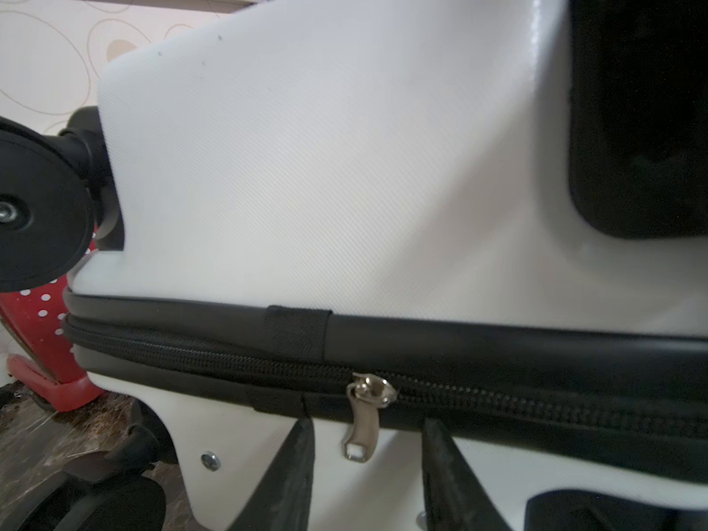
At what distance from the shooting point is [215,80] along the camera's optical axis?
0.334ft

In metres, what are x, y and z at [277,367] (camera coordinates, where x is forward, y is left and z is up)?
(0.106, 0.027, -0.034)

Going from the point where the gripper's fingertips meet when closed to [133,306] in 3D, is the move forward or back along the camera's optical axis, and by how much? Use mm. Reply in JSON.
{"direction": "forward", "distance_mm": 39}

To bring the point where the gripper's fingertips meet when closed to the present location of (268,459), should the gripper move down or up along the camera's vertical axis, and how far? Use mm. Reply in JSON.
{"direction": "down", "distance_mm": 26}

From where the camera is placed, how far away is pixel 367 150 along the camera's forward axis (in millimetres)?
85

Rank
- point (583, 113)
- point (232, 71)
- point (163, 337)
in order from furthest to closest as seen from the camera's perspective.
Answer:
1. point (163, 337)
2. point (232, 71)
3. point (583, 113)

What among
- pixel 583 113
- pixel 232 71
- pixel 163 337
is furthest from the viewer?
pixel 163 337

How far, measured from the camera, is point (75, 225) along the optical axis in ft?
0.479

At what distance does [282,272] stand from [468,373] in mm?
66

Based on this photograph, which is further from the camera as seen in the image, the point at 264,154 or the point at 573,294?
the point at 264,154

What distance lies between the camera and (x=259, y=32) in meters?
0.093

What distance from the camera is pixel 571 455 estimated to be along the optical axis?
0.248 feet

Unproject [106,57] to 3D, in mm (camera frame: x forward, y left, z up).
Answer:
(463, 369, 292)

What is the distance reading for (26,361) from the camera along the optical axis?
38.6 cm

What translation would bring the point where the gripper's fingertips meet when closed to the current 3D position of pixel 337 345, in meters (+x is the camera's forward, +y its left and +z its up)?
(0.001, 0.010, 0.026)

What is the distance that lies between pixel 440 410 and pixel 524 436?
0.023 m

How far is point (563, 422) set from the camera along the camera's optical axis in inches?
2.92

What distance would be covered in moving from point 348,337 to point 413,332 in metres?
0.021

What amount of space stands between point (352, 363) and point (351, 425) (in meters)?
0.024

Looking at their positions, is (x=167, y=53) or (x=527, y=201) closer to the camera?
(x=527, y=201)

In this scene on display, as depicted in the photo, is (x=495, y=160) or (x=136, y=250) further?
(x=136, y=250)

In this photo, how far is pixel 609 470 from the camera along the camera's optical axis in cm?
7.5

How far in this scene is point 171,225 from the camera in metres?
0.124

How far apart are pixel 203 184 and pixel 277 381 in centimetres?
7.3

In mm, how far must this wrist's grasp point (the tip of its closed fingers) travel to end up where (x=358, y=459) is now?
15

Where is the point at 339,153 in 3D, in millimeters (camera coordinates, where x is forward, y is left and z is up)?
(89, 4, 31)

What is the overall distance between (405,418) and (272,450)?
0.215ft
